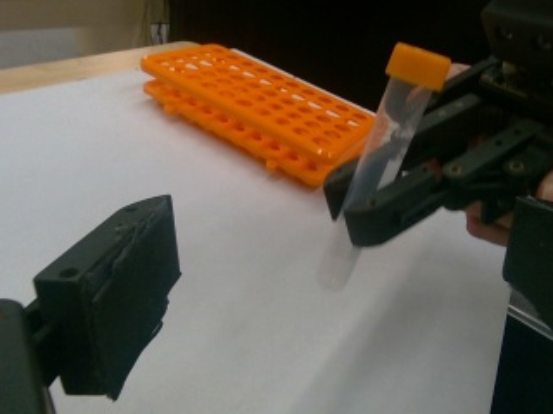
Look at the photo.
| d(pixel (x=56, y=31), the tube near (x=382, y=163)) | 180 cm |
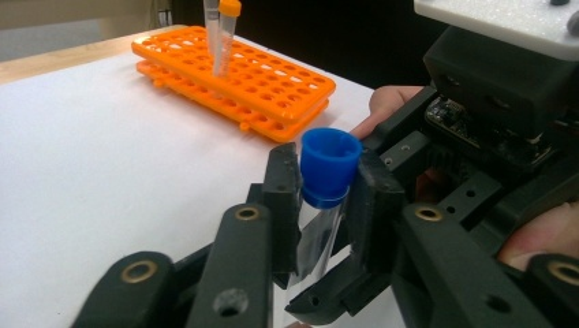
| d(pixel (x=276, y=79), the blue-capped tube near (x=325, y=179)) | 30 cm |
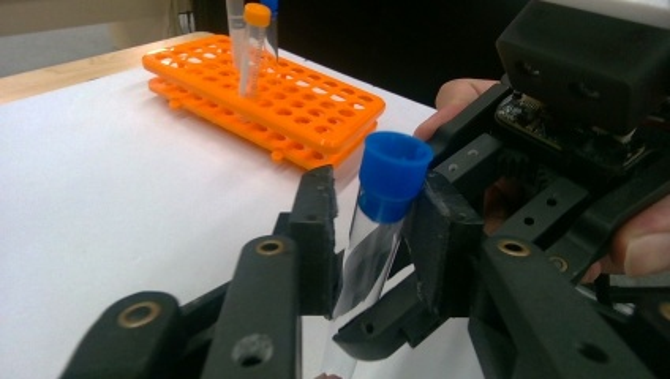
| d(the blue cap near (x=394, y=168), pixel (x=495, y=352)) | 4 cm |
